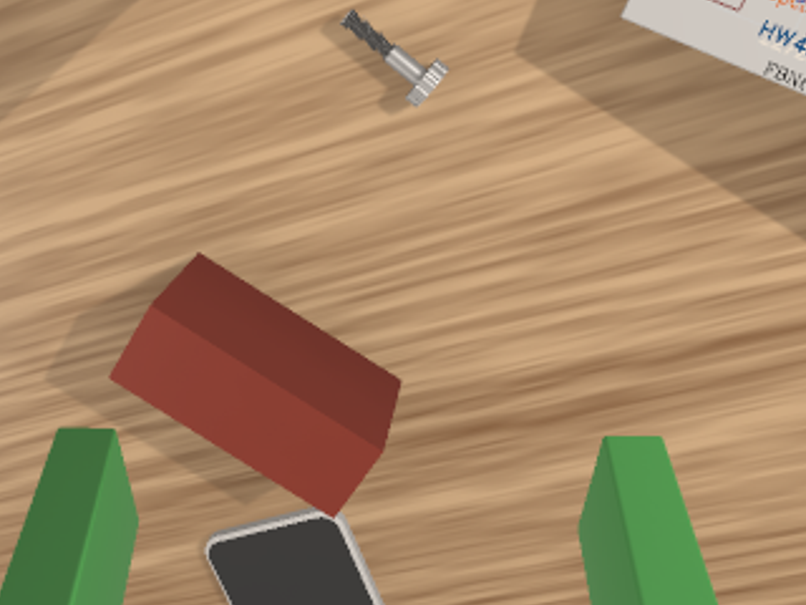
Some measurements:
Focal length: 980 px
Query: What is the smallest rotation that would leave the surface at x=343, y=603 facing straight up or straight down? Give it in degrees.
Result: 0
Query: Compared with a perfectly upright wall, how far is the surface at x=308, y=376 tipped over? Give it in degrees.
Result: 0
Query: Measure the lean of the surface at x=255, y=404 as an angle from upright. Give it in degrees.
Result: 90
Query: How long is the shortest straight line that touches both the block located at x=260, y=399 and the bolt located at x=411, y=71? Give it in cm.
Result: 10.7
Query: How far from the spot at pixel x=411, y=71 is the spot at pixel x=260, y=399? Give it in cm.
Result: 13.6
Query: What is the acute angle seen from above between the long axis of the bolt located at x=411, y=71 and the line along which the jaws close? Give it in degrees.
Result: 38
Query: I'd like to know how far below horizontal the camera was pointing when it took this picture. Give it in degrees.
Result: 66
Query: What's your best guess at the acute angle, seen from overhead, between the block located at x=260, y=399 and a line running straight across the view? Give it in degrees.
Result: 32
